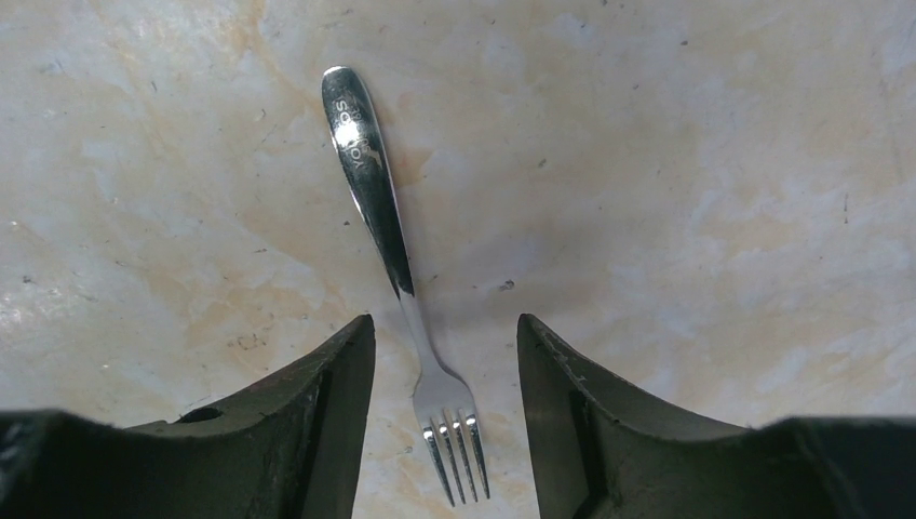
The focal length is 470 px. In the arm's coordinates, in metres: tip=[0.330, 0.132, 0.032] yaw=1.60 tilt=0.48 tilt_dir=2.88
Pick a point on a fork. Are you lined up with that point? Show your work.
Fork: at (443, 399)
Spot straight below the gripper: (439, 300)
Offset right in the picture ≈ 0.002 m
Offset up in the picture ≈ -0.045 m
Picture right, in the arm's axes = (cos(yaw), sin(yaw)) = (cos(1.60), sin(1.60)) = (-0.029, 1.000)
Picture up, in the arm's axes = (-sin(yaw), cos(yaw)) = (-1.000, -0.029)
Move = offset right * picture right + offset up * picture up = 0.002 * (-0.029, 1.000) + (-0.045) * (-1.000, -0.029) = (0.045, 0.003) m
Target = tip + move = (0.330, 0.132) + (0.045, 0.003) = (0.375, 0.135) m
Distance to move = sqrt(0.045^2 + 0.003^2) = 0.045 m
Lined up (within 0.02 m)? 0.045 >= 0.02, so no
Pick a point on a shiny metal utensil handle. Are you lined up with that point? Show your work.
Shiny metal utensil handle: at (348, 110)
Spot straight below the gripper: (439, 300)
Offset right in the picture ≈ -0.026 m
Offset up in the picture ≈ 0.064 m
Picture right, in the arm's axes = (cos(yaw), sin(yaw)) = (cos(1.60), sin(1.60)) = (-0.029, 1.000)
Picture up, in the arm's axes = (-sin(yaw), cos(yaw)) = (-1.000, -0.029)
Move = offset right * picture right + offset up * picture up = -0.026 * (-0.029, 1.000) + 0.064 * (-1.000, -0.029) = (-0.063, -0.028) m
Target = tip + move = (0.330, 0.132) + (-0.063, -0.028) = (0.267, 0.104) m
Distance to move = sqrt((-0.063)^2 + (-0.028)^2) = 0.069 m
Lined up (within 0.02 m)? 0.069 >= 0.02, so no
